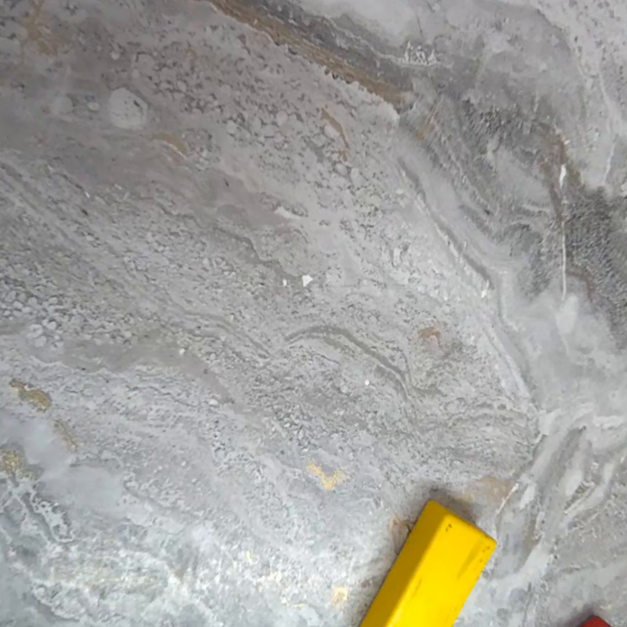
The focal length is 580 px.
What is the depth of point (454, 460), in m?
0.232
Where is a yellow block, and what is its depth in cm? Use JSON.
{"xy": [431, 579], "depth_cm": 22.0}
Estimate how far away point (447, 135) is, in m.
0.204
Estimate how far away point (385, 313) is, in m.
0.208
